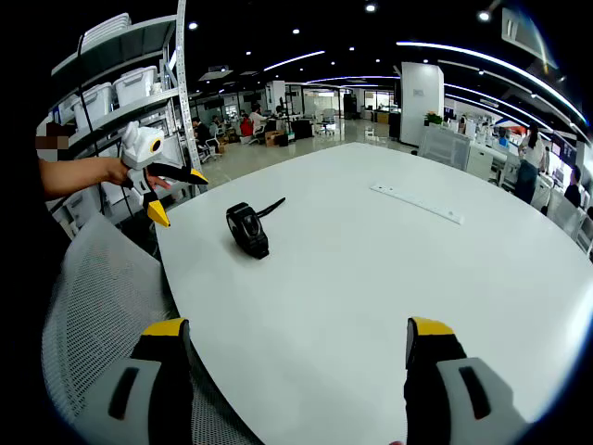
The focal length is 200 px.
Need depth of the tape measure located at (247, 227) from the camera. 33.4 cm
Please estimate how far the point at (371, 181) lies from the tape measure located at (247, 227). 45.8 cm
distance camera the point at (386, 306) 25.0 cm
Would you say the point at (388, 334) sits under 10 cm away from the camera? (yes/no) no
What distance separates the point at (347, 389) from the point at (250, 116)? 533.4 cm
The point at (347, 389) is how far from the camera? 16.2 cm
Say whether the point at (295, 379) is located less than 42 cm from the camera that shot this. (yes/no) yes
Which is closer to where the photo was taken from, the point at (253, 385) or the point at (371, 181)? the point at (253, 385)
